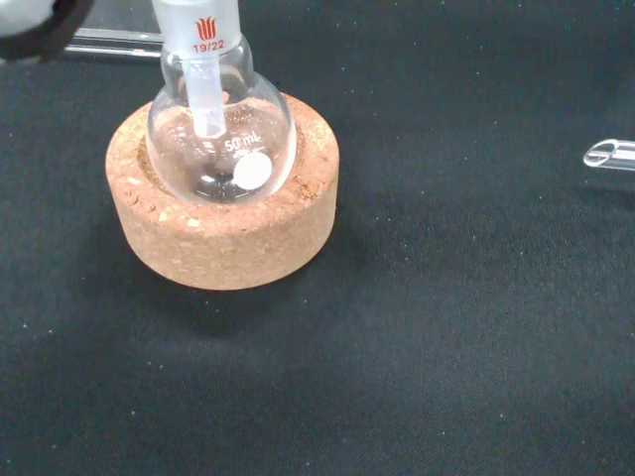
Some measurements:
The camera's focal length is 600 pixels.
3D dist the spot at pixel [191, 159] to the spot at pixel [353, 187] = 7.5 cm
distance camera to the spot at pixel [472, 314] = 20.1 cm
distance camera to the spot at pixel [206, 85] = 17.6 cm
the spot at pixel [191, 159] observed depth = 18.8 cm
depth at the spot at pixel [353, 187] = 24.1 cm
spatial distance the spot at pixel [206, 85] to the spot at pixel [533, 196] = 13.7 cm
